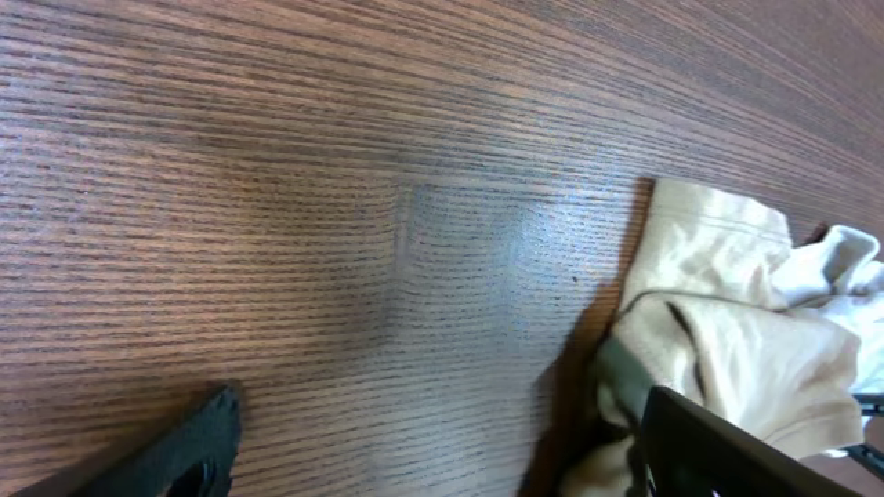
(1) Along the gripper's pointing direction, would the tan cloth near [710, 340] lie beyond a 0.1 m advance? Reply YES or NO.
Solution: NO
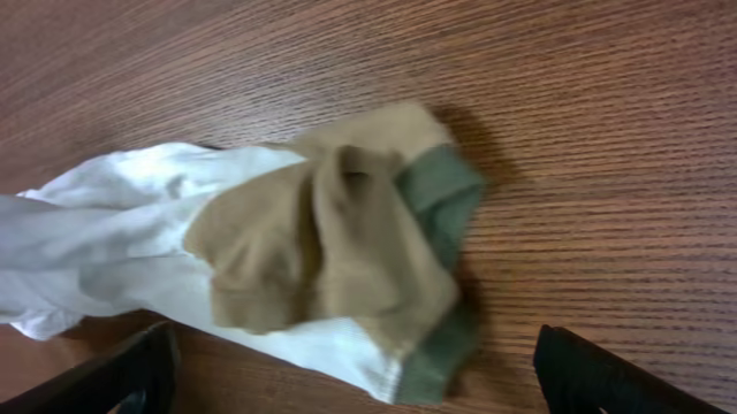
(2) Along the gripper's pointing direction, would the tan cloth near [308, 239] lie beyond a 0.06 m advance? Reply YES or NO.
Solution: NO
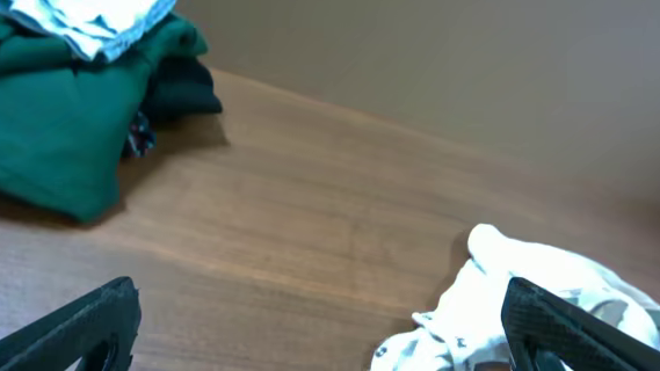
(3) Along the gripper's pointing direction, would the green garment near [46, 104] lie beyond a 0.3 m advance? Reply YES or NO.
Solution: NO
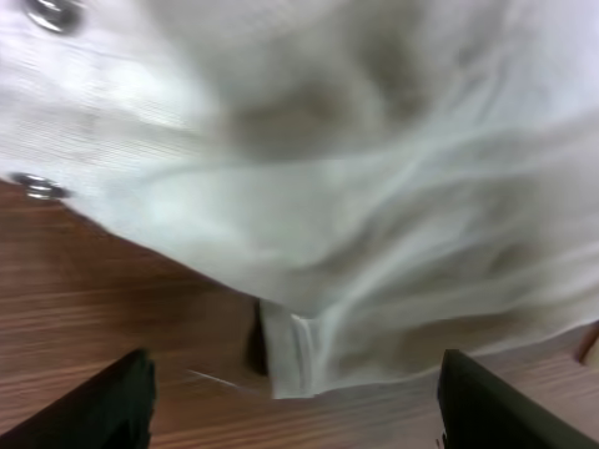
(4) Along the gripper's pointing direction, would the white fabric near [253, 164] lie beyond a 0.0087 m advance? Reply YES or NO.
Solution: YES
